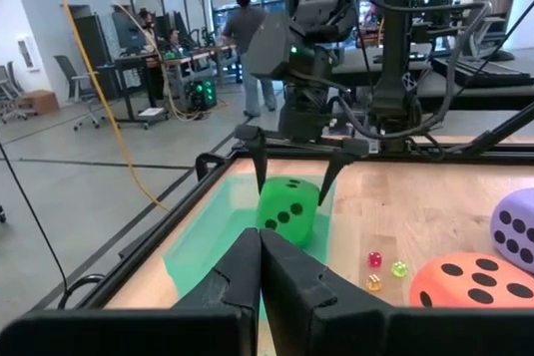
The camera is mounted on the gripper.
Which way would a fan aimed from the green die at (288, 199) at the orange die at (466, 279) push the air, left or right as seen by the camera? Right
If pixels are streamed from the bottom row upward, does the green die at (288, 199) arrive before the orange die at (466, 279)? No
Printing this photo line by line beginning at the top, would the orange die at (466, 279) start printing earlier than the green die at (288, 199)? No
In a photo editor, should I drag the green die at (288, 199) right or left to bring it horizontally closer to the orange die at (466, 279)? Right
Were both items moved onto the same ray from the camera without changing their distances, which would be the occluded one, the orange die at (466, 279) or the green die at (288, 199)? The green die
